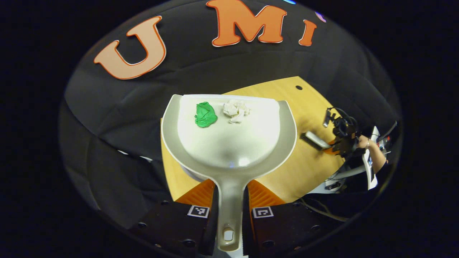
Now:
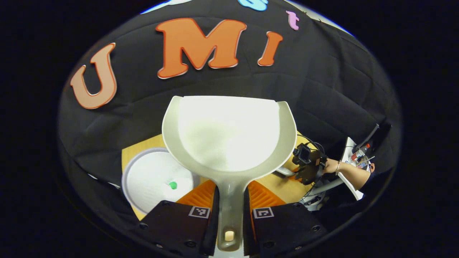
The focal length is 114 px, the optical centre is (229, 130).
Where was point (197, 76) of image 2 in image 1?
[247, 47]
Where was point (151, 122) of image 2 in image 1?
[199, 88]
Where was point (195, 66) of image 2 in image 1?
[247, 39]
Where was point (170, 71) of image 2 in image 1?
[223, 40]
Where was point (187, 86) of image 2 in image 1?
[237, 55]
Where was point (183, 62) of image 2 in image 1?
[236, 34]
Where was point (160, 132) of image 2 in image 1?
hidden
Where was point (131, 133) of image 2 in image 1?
hidden
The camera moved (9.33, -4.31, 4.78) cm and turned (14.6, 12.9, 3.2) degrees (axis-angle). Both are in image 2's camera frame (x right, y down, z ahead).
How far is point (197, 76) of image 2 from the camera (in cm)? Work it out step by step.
Match in image 1: (247, 47)
Lens distortion: too large to triangulate
Estimated depth ≈ 39.1 cm
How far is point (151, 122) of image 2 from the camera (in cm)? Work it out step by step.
Match in image 1: (199, 88)
Lens distortion: too large to triangulate
Estimated depth ≈ 42.0 cm
